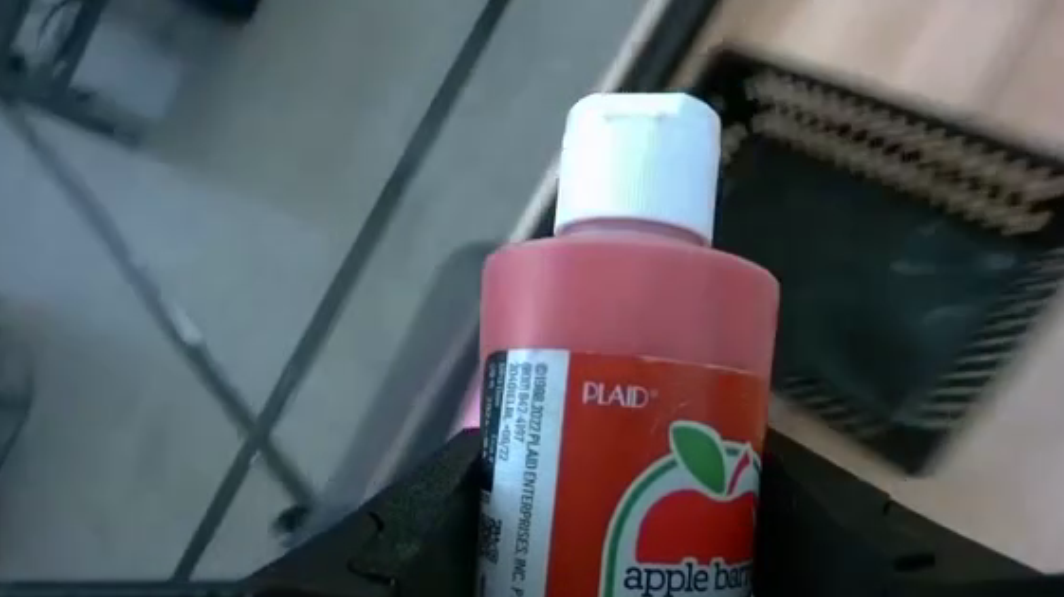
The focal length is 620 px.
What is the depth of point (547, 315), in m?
0.080
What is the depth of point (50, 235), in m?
2.779
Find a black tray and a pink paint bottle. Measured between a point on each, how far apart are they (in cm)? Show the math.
Black tray: pixel (917, 224), depth: about 24.9 cm
Pink paint bottle: pixel (630, 315), depth: about 7.7 cm
Offset in the image plane: about 14.8 cm
Depth offset = 24.9 - 7.7 = 17.2 cm
Straight-line distance = sqrt(offset in the image plane^2 + depth offset^2) = sqrt(14.8^2 + 17.2^2) = 22.7 cm
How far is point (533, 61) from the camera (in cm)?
150.1
